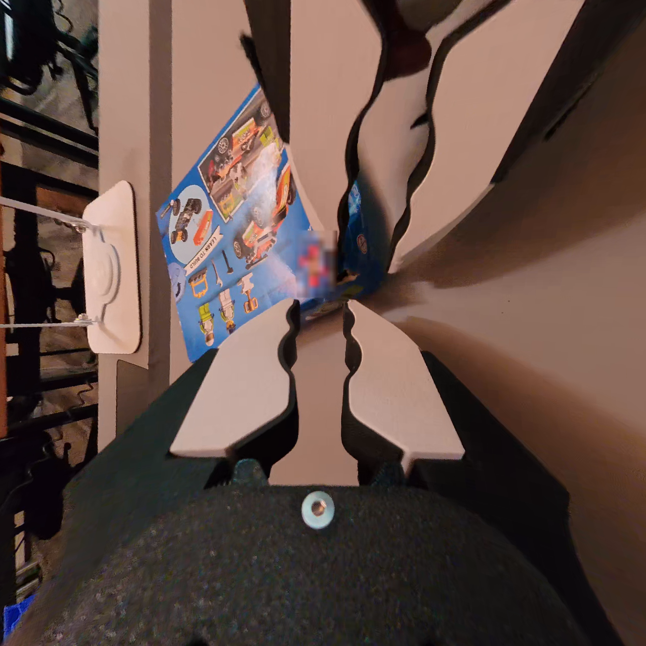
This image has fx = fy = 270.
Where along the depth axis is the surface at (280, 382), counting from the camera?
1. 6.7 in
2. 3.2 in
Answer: 2
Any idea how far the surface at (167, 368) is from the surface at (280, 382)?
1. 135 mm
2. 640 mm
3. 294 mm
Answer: 3
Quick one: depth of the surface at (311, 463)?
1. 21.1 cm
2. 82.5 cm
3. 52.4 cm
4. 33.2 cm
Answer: 1
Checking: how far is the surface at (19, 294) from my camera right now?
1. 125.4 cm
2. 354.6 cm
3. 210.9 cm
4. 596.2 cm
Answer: 1
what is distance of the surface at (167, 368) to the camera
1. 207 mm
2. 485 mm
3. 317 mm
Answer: 3
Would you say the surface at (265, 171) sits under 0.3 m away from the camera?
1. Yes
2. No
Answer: 1
